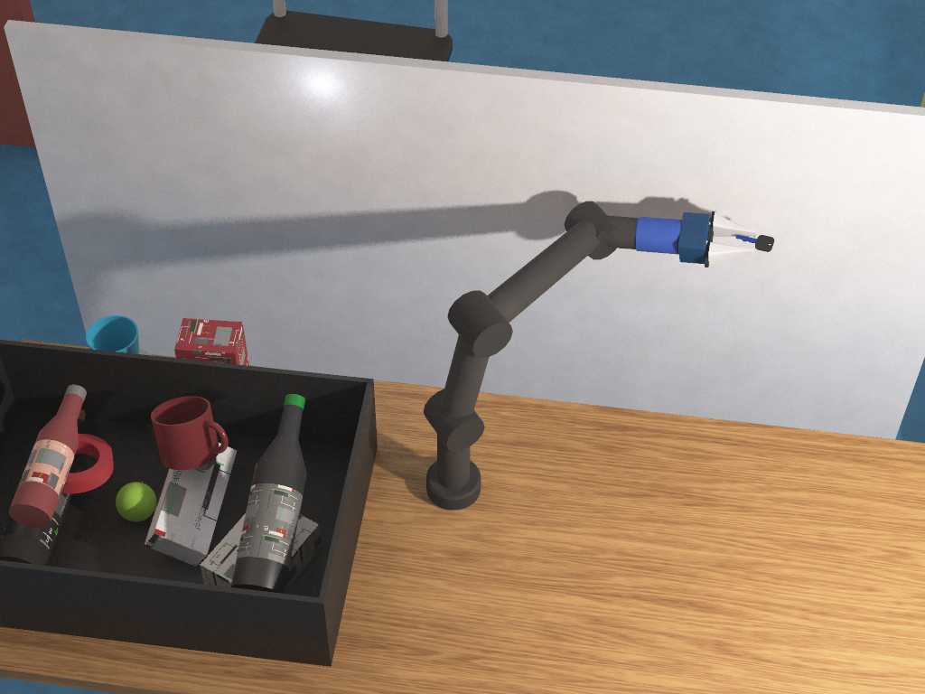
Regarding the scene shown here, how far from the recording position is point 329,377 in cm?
232.4

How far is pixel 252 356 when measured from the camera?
2.930m

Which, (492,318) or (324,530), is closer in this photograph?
(492,318)

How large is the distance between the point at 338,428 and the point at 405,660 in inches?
15.92

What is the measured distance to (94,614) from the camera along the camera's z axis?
2164 millimetres

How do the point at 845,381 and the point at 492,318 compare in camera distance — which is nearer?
the point at 492,318

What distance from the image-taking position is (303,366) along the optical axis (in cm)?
293.0

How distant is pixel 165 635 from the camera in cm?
218.4

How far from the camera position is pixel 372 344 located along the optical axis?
2.853 m

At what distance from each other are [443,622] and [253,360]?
879 mm

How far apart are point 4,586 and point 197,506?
12.08 inches

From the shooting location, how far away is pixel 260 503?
7.129 ft

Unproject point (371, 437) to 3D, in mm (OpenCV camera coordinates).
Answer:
(-141, 141, 2370)

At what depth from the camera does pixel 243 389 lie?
7.779 feet

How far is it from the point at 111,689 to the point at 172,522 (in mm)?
254

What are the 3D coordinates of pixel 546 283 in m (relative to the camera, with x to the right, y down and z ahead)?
(0.125, -0.094, 2.250)
